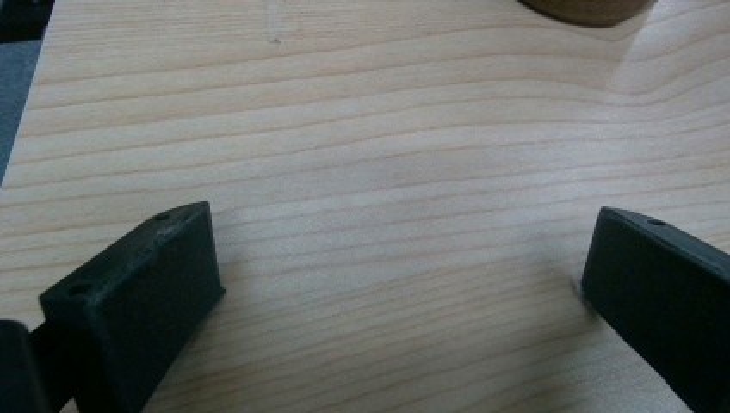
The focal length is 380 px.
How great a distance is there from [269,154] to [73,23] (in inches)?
3.93

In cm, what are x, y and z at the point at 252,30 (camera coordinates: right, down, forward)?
(-4.3, -6.7, 14.1)

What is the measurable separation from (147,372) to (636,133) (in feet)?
0.488

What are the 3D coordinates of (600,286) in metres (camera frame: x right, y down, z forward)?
(0.052, 0.018, 0.083)

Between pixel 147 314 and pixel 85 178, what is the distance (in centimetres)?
7.7

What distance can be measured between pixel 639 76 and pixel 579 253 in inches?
2.97

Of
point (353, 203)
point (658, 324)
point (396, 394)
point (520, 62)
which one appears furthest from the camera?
point (520, 62)

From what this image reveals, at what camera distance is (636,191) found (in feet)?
0.371

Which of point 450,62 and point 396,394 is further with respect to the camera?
point 450,62

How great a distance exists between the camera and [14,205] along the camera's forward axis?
0.361 feet

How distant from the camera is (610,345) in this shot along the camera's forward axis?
0.095 m

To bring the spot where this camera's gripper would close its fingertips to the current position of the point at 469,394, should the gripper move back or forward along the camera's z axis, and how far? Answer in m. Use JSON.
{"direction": "back", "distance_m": 0.024}

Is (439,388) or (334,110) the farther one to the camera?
(334,110)

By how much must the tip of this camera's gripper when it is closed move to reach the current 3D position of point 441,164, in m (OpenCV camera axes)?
(0.014, -0.021, 0.004)

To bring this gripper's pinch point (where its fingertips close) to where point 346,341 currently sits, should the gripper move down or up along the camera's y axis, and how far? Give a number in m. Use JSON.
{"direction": "down", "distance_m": 0.027}

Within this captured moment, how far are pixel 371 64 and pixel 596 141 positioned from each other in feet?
0.263

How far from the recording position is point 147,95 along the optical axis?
0.419 ft

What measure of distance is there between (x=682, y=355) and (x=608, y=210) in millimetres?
29

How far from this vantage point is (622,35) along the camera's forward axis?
140mm

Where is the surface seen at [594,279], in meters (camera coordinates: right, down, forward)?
(0.052, 0.016, 0.084)

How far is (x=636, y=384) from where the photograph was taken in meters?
0.091

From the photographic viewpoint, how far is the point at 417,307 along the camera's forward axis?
0.099 m

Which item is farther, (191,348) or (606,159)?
(606,159)

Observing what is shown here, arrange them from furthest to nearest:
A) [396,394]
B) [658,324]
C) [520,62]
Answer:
1. [520,62]
2. [396,394]
3. [658,324]

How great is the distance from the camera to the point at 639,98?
0.128 meters

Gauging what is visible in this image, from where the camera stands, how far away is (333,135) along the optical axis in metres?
0.121

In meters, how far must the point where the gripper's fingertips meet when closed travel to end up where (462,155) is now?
0.032
